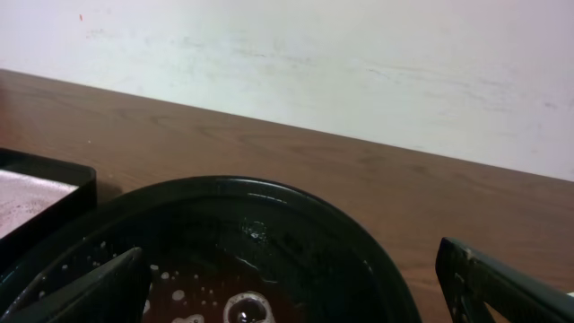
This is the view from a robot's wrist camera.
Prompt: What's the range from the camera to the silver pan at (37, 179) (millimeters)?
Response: around 372 millimetres

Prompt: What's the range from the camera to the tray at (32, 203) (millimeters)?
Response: around 338 millimetres

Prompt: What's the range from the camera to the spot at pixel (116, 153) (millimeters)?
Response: around 461 millimetres

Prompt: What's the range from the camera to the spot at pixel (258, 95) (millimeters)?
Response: around 609 millimetres

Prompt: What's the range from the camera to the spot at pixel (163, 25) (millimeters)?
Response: around 601 millimetres

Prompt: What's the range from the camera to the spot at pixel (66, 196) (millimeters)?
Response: around 308 millimetres

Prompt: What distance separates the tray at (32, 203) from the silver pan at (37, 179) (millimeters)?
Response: around 49 millimetres

